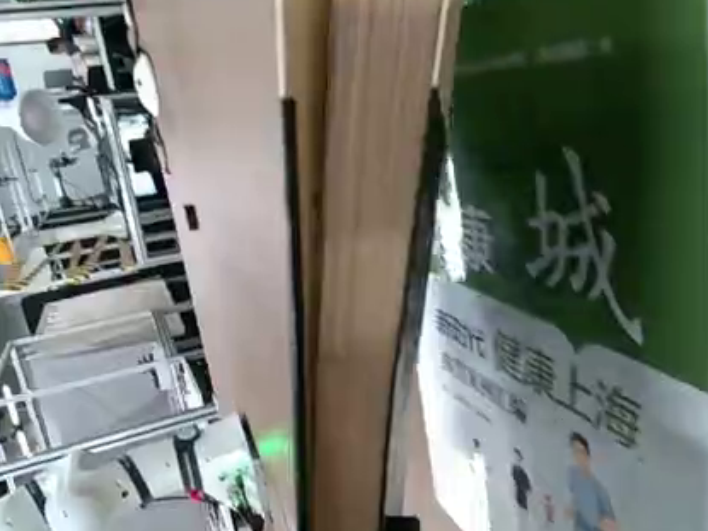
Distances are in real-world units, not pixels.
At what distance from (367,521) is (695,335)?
0.09 metres

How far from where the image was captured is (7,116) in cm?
140.3

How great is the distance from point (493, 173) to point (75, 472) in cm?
115.3

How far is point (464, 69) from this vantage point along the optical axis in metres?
0.22

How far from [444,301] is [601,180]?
0.381 feet

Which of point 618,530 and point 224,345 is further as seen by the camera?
point 224,345

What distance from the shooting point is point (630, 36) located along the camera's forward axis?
14.8 centimetres

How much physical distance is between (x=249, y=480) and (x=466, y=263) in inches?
47.35

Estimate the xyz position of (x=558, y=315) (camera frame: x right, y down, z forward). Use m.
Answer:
(0.063, 0.015, 0.197)

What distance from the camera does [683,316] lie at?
0.15 metres

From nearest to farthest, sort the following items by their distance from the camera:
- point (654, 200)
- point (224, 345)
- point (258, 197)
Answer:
point (654, 200) < point (258, 197) < point (224, 345)

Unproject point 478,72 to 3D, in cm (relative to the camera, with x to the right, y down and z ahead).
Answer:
(4.0, -6.1, 21.2)

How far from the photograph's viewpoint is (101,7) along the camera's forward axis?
71.54 inches

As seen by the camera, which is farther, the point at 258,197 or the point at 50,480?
the point at 50,480

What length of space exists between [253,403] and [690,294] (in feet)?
3.77

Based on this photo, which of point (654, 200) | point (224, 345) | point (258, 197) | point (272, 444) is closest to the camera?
point (654, 200)

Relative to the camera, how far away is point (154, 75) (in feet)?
5.09

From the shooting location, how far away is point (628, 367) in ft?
0.56

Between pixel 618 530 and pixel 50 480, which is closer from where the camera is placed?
pixel 618 530

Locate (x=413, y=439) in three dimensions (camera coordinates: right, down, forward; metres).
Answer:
(0.040, 0.116, 0.431)

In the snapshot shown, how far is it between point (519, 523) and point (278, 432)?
821mm

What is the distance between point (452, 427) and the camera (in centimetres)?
29.2

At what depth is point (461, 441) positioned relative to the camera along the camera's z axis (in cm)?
28.7
